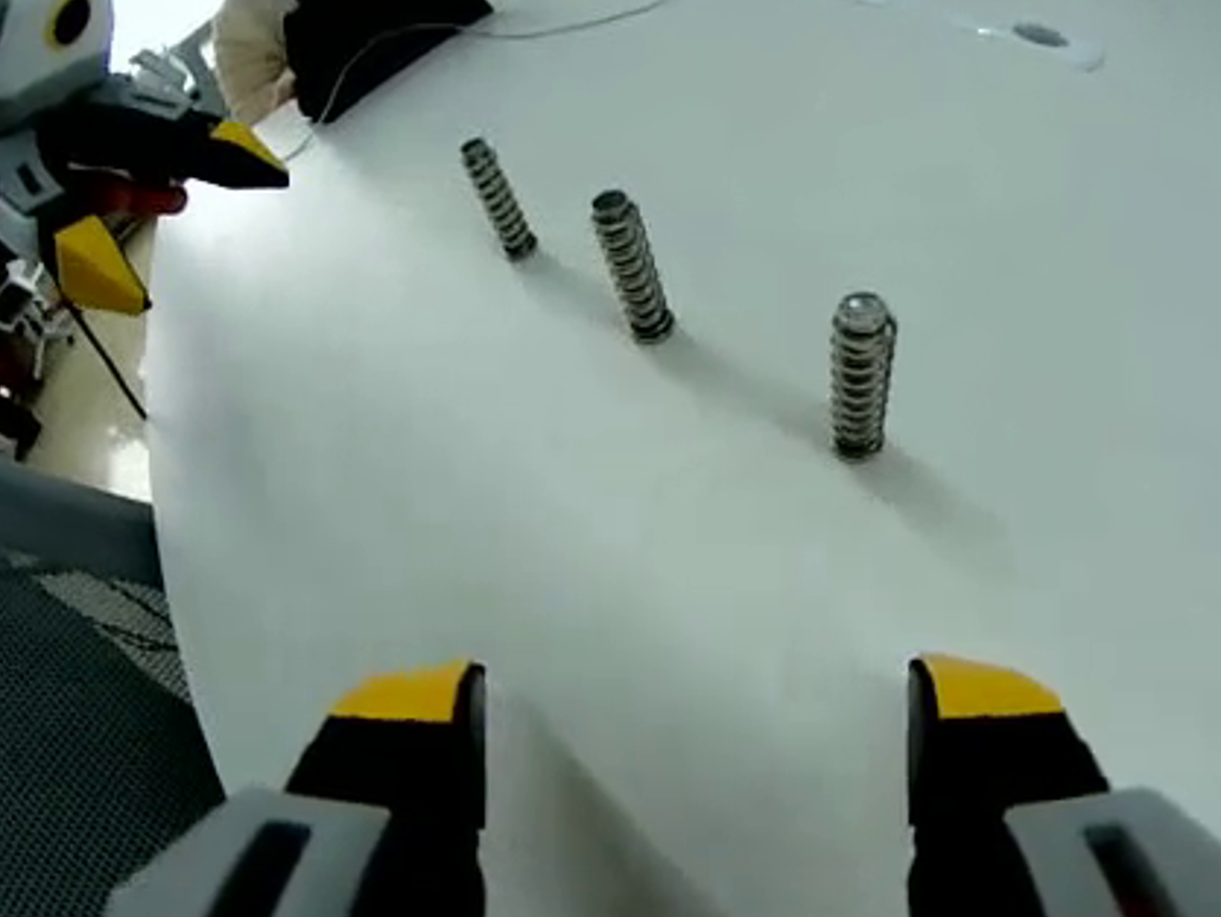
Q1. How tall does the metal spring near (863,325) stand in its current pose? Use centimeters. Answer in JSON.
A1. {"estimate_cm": 6}

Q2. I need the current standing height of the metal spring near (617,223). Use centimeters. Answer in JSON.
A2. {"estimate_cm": 6}

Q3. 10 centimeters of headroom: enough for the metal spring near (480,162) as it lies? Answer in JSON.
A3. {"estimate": true}

